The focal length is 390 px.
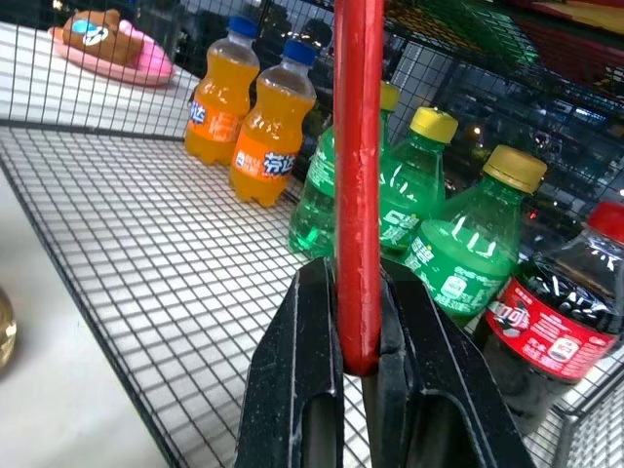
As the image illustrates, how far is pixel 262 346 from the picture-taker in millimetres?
67

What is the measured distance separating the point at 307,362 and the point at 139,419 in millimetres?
147

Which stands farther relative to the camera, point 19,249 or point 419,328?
point 19,249

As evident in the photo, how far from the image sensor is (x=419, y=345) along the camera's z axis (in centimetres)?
6.4

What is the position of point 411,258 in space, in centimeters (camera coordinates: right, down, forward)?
(6.7, 1.7, 24.6)

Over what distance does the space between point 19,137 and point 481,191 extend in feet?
1.223

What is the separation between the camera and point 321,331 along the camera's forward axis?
0.218 feet

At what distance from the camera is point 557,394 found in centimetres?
21.7

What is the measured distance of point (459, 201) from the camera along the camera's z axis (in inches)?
9.45

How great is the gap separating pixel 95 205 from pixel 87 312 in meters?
0.113

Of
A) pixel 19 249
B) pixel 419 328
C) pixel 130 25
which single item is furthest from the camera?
pixel 130 25

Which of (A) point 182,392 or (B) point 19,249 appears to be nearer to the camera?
(A) point 182,392

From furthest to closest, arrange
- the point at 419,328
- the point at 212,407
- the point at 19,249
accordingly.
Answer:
the point at 19,249, the point at 212,407, the point at 419,328

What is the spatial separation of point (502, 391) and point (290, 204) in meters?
0.275

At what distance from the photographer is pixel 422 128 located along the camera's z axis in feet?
0.843

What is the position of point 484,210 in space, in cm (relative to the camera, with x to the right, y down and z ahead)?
(10.5, -1.3, 22.7)

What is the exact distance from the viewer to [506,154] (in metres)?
0.216

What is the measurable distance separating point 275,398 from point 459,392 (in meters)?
0.028

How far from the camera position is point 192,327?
228 millimetres

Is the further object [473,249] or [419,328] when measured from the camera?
[473,249]

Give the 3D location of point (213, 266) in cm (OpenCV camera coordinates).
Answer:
(-7.0, 2.6, 28.4)

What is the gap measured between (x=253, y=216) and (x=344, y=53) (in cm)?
31.9

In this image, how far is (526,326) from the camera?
20.9cm
